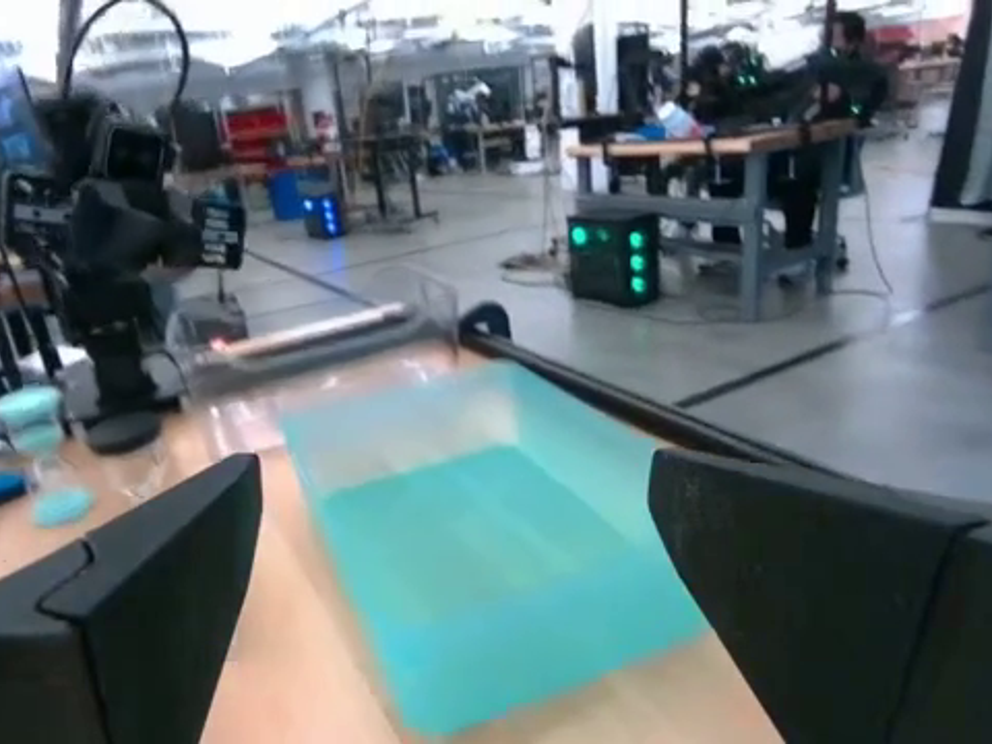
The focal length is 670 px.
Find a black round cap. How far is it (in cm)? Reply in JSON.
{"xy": [120, 435], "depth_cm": 63.9}
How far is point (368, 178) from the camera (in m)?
5.70
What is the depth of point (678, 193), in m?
3.72
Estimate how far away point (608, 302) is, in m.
3.73
